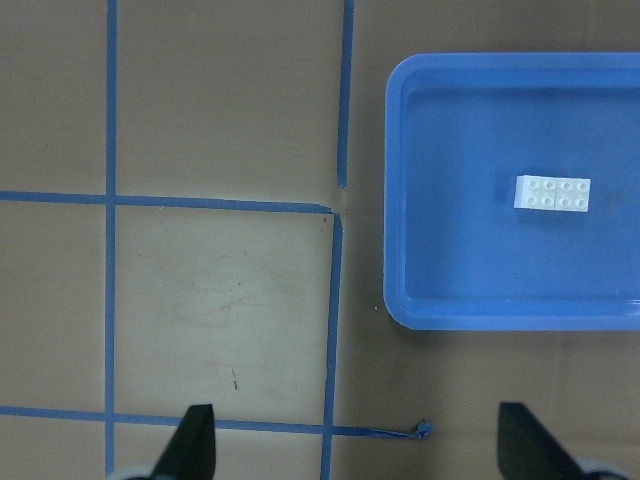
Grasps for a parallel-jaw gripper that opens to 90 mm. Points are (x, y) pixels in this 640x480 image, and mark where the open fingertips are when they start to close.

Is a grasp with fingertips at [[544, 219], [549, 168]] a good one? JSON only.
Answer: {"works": true}

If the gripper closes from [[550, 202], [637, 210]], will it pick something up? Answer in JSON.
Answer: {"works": false, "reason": "finger_hits_object"}

